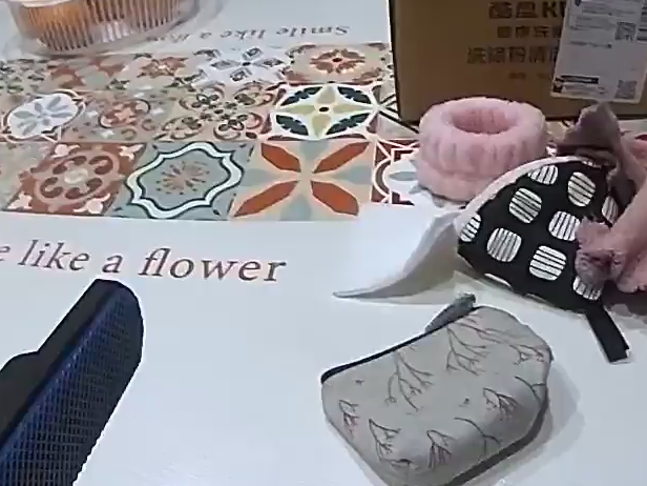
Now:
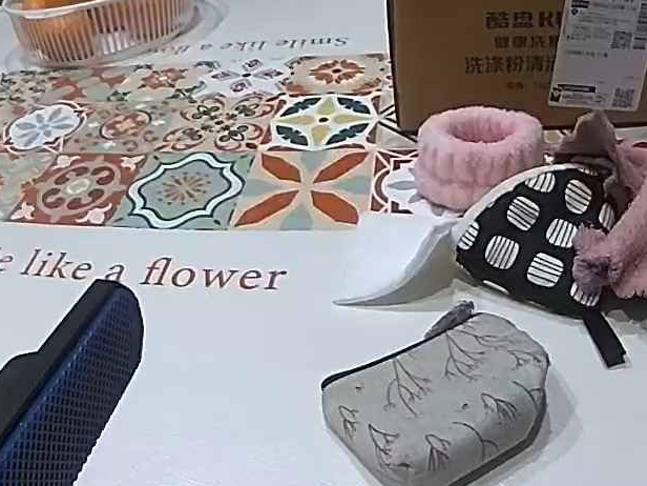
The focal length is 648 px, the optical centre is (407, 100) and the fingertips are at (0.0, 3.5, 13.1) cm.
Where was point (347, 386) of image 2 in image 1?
[347, 380]
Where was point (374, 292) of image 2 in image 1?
[374, 284]
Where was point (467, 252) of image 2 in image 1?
[469, 245]
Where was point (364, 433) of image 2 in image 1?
[365, 428]
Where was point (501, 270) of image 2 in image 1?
[503, 263]
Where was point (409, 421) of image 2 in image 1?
[410, 416]
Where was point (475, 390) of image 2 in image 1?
[477, 385]
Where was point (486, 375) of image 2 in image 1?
[488, 370]
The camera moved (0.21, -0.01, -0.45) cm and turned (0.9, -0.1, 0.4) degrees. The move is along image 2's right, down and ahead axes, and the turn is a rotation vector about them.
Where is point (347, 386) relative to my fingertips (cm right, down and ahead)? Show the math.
Same point in image 1: (347, 380)
Lens distortion: too large to triangulate
Depth ~ 27.2 cm
Right of the camera ~ -2.7 cm
Down from the camera ~ 12.9 cm
From the fingertips = (right, down, depth) - fingertips = (-2.7, 12.9, 27.2) - (0.0, 3.5, 13.1) = (-2.7, 9.4, 14.1) cm
Would closing now pinch that exact spot? no
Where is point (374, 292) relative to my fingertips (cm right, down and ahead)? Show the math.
Same point in image 1: (374, 284)
Lens distortion: small
Without the rotation = (374, 284) rotated by (-0.9, 0.1, -0.4) degrees = (376, 295)
Disparity in y = 295 - 292 = 3 px, too small to triangulate
Depth ~ 33.3 cm
Right of the camera ~ -1.7 cm
Down from the camera ~ 10.2 cm
From the fingertips = (right, down, depth) - fingertips = (-1.7, 10.2, 33.3) - (0.0, 3.5, 13.1) = (-1.7, 6.7, 20.2) cm
Would closing now pinch that exact spot? no
